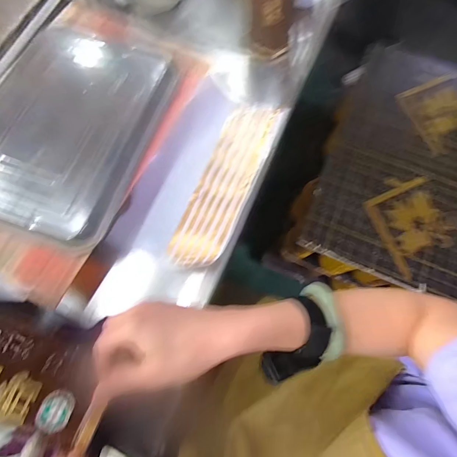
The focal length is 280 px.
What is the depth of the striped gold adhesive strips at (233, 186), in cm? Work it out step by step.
Endpoints: (261, 107), (187, 266)
Physical size: about 27.7 cm
Size in the image = sqrt((261 - 187)^2 + (266 - 107)^2) = 175 px
Distance from the camera = focal length * physical size / size in the image = 280 * 27.7 / 175 = 44.3 cm
